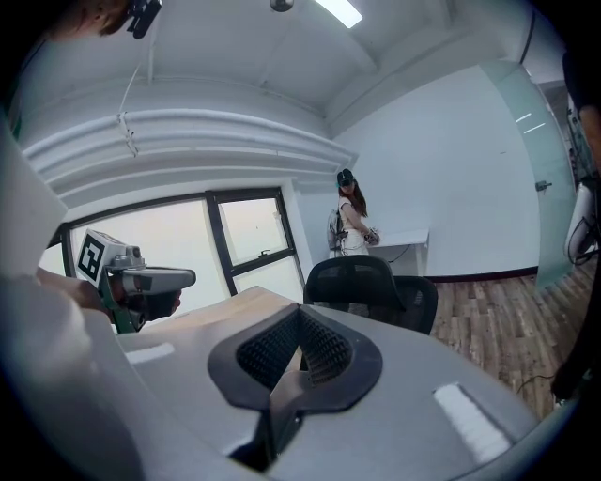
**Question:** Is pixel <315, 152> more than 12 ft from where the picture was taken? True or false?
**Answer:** False.

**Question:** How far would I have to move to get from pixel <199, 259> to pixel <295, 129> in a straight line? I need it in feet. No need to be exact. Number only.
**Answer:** 5

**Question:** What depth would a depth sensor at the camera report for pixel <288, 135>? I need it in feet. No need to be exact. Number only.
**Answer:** 4

